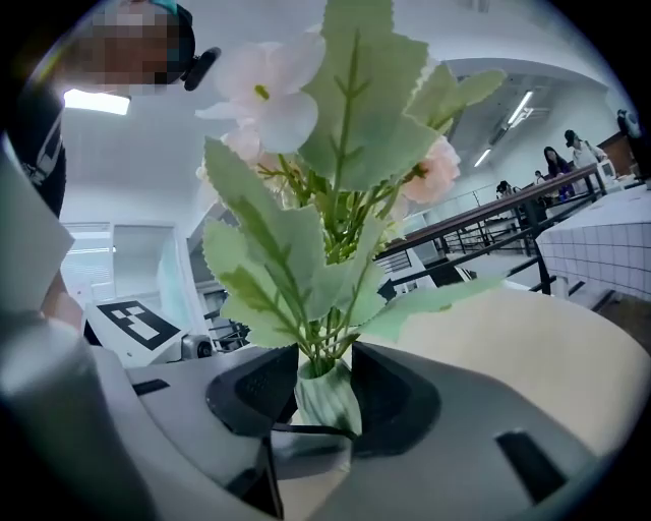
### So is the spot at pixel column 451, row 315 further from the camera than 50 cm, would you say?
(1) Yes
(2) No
2

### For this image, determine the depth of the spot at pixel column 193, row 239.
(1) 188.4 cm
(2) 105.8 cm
1

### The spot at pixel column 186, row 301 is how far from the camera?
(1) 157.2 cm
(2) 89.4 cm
1

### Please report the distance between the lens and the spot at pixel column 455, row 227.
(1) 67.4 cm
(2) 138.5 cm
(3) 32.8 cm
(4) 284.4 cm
1

